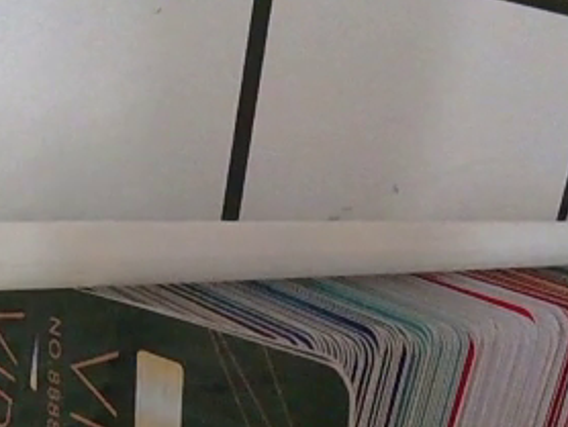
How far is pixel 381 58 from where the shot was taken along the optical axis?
0.17 m

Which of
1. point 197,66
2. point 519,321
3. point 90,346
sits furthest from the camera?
point 197,66

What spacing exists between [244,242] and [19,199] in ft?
0.15

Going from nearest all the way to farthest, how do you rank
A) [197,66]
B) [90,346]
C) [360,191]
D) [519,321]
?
[90,346], [519,321], [197,66], [360,191]

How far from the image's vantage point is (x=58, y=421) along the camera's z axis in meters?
0.10

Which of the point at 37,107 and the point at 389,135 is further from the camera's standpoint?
the point at 389,135

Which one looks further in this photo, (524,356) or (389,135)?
(389,135)

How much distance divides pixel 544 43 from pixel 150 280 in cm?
12.8

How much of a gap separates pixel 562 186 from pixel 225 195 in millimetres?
99

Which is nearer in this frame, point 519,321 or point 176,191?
point 519,321

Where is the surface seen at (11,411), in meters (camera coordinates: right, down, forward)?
(-0.039, 0.028, 0.109)

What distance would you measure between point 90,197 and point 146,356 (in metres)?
0.06

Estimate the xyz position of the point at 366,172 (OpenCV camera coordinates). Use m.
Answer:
(0.017, -0.008, 0.172)

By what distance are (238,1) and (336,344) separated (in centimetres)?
7.1

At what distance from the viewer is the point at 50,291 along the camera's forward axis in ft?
0.34

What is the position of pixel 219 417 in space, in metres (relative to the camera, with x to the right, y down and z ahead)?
(-0.007, 0.021, 0.081)

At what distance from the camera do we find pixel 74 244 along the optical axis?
0.308 ft

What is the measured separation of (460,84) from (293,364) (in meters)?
0.12

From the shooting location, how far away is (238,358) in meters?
0.08

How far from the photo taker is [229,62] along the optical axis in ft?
0.48

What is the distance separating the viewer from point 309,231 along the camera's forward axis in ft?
0.38

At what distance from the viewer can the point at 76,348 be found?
0.10m

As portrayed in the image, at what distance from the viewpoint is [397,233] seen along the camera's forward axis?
0.12 m
